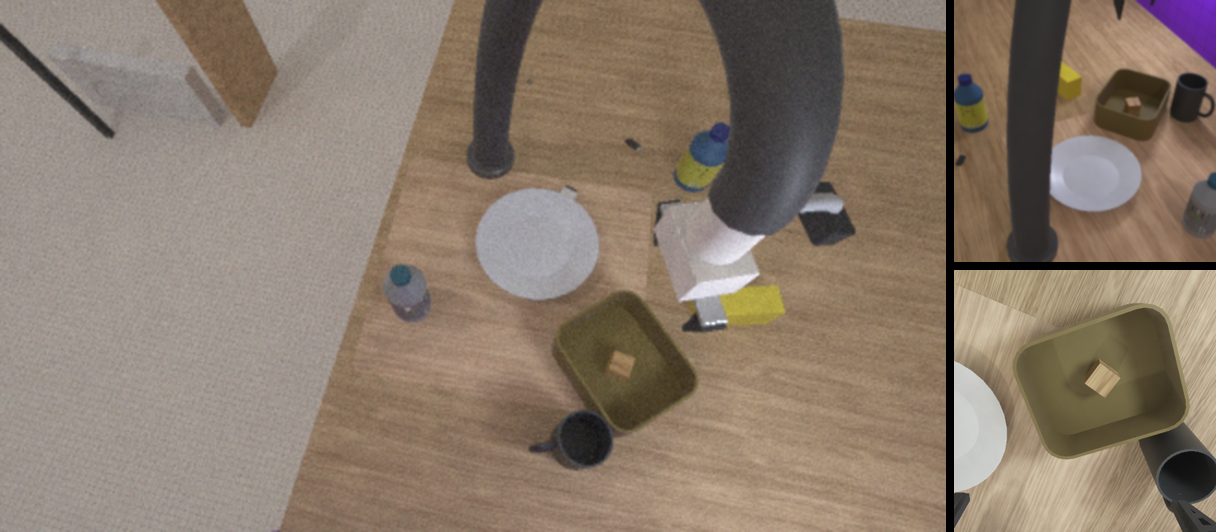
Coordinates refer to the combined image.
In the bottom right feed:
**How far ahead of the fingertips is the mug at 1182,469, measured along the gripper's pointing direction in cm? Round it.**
25 centimeters

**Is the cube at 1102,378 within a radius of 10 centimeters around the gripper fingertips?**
No

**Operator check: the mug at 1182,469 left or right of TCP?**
Right

